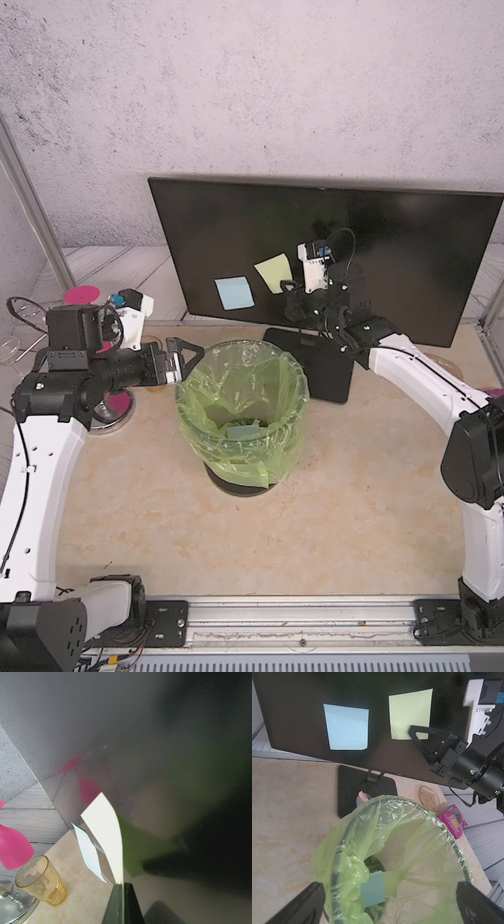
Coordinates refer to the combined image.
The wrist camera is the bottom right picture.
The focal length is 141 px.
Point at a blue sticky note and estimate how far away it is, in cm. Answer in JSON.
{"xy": [347, 729], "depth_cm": 27.0}
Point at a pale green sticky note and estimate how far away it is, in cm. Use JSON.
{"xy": [408, 711], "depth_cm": 25.0}
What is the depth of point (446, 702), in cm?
25.5
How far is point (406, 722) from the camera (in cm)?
26.2
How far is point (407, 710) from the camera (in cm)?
24.9
